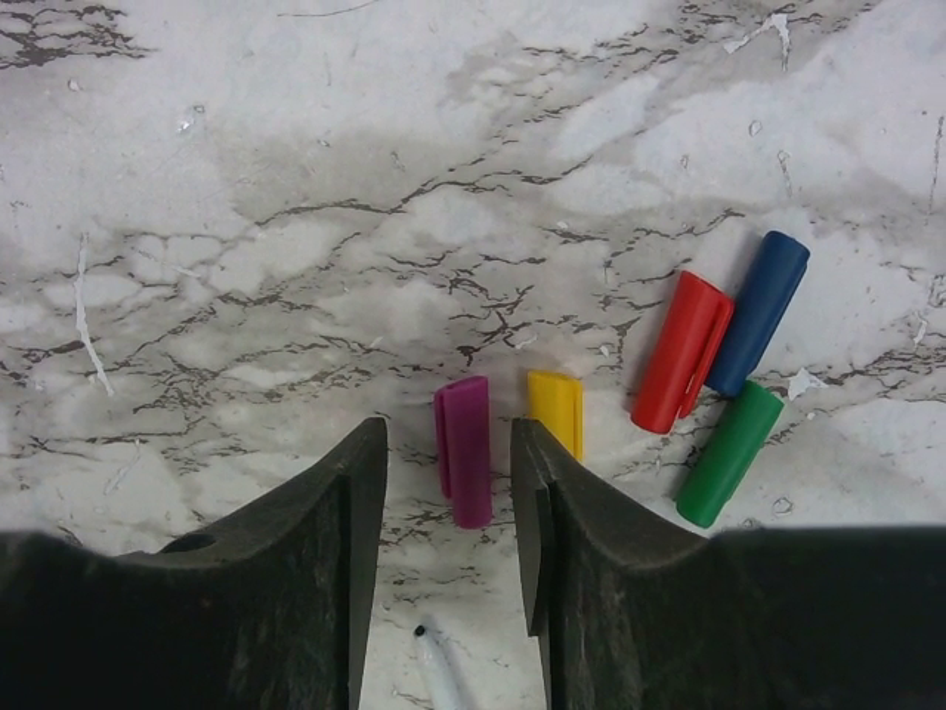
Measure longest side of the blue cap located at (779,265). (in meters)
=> ~0.041 m
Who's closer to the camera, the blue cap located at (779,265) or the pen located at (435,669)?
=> the blue cap
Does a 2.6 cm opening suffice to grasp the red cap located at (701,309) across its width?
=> yes
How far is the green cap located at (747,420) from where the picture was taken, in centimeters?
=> ~15.2 cm
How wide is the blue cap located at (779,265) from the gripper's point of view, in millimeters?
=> ~11 mm
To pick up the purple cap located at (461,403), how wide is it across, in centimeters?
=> ~1.4 cm
